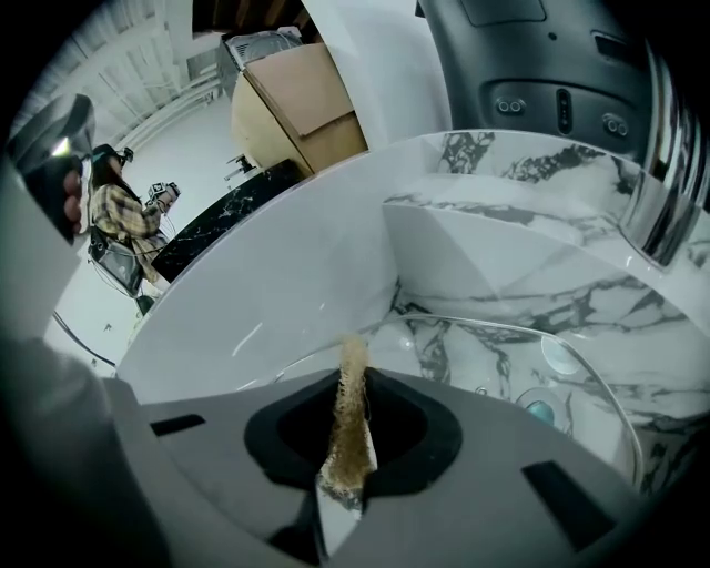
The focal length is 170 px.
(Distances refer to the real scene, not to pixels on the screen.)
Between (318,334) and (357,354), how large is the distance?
5.5 centimetres

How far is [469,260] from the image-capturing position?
0.338 feet

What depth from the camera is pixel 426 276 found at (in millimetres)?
152

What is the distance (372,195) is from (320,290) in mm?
84

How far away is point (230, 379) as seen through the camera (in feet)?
0.333

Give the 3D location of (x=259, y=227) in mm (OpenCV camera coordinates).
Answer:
(-55, -32, 84)

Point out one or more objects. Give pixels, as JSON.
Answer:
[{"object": "marble sink", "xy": [521, 256]}, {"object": "glass pot lid", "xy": [505, 366]}]

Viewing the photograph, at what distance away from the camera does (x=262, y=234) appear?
0.087 meters

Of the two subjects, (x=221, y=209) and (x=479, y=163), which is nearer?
(x=479, y=163)

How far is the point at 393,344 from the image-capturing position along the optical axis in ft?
0.583

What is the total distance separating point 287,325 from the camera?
12.2 centimetres

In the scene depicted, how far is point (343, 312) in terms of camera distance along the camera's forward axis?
15.6cm

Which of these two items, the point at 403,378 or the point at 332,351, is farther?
the point at 332,351

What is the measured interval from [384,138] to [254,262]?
1.659ft

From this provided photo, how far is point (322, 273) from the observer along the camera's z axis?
0.407 ft

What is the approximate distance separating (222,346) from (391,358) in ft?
0.498

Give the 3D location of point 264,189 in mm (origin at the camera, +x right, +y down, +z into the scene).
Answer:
(-265, -276, 409)

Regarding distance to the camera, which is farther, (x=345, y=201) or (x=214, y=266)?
(x=345, y=201)
